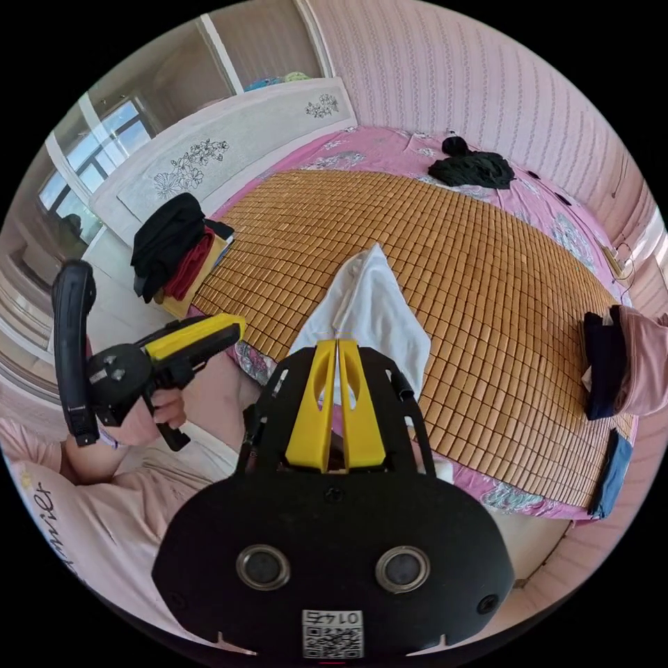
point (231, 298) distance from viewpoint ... 18.5 inches
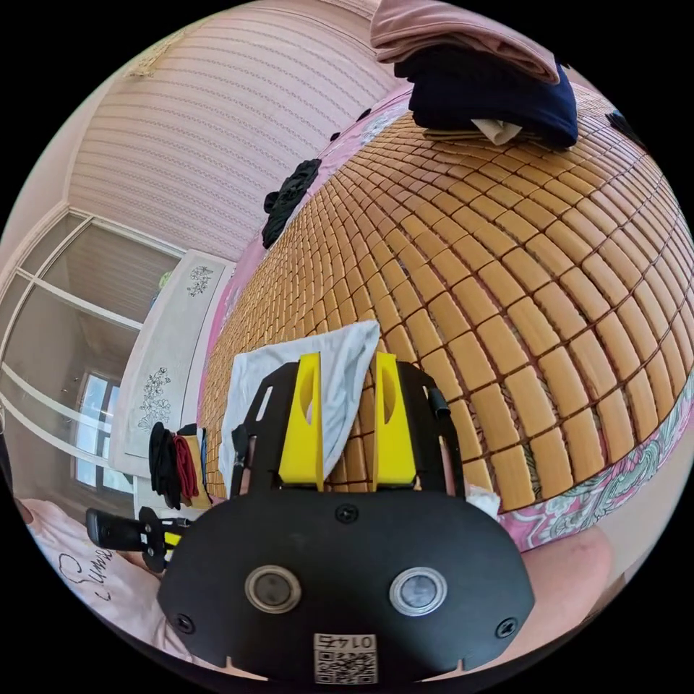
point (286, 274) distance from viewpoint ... 17.5 inches
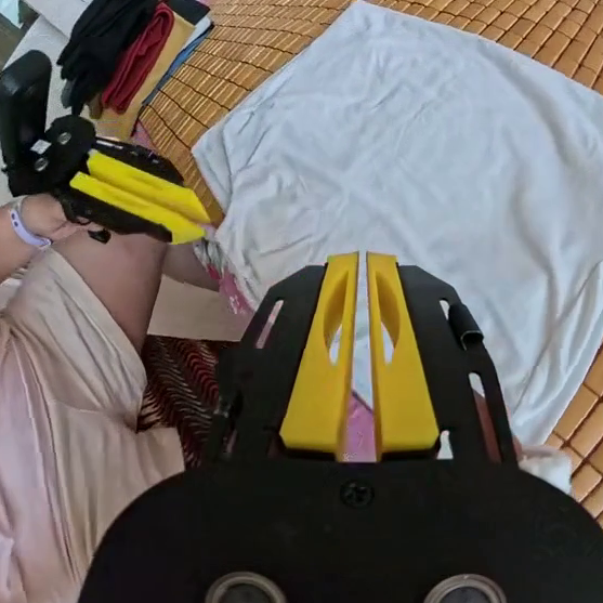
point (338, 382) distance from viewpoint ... 2.9 inches
